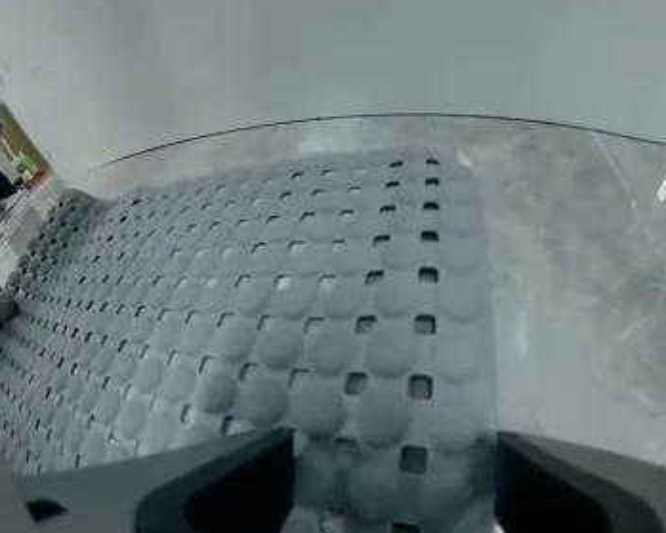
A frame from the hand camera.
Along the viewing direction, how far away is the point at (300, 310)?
about 11.2 cm

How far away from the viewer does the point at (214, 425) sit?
about 10.2 cm

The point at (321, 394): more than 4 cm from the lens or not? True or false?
true

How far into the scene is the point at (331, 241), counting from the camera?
about 12.2 cm

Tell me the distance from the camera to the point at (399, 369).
about 9.2 cm

